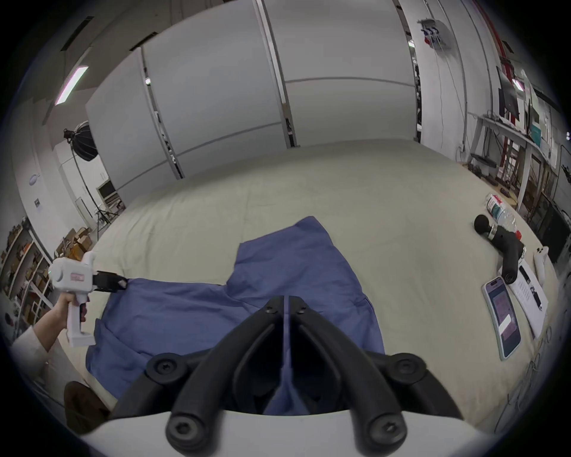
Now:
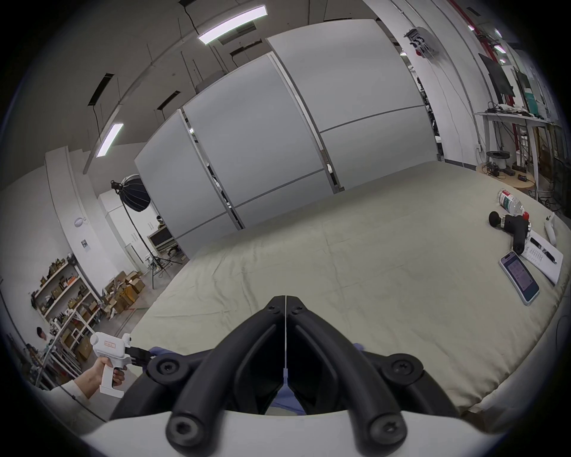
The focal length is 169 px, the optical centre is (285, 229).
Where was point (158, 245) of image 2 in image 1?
[106, 197]
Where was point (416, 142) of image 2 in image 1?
[394, 119]
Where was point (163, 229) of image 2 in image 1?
[108, 180]
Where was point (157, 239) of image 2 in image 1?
[105, 190]
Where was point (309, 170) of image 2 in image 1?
[264, 122]
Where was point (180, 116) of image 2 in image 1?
[138, 55]
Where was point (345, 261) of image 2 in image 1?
[258, 235]
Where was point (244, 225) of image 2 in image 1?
[183, 175]
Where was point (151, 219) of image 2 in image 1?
[102, 169]
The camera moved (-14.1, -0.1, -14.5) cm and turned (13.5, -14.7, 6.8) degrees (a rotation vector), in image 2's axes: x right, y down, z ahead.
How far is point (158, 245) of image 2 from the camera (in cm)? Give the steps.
Same point in image 1: (106, 197)
Lens distortion: too large to triangulate
Estimated depth: about 347.2 cm
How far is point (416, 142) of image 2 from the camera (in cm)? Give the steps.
Same point in image 1: (394, 119)
Lens distortion: too large to triangulate
Estimated depth: about 114.5 cm
